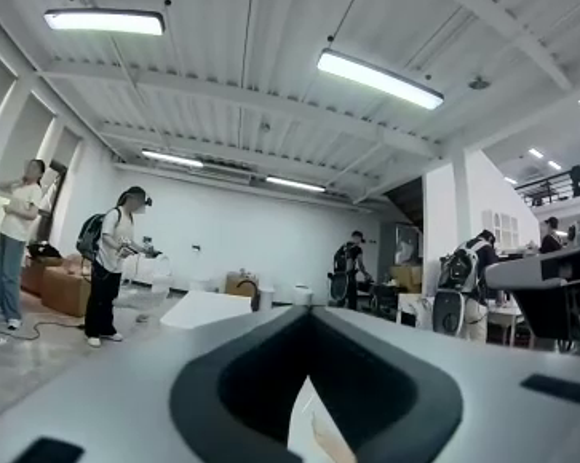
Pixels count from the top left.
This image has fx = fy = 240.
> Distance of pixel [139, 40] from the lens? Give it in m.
Close to 1.78 m.
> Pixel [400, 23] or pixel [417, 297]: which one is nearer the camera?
The closer one is pixel [400, 23].
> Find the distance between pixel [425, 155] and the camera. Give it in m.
About 2.99 m.
